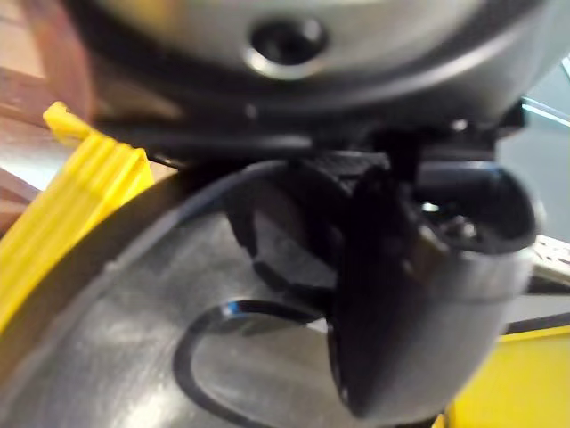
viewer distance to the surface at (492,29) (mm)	43
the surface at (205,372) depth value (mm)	90
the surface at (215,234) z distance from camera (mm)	74
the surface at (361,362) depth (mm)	68
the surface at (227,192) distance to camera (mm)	66
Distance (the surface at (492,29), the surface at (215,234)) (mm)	72
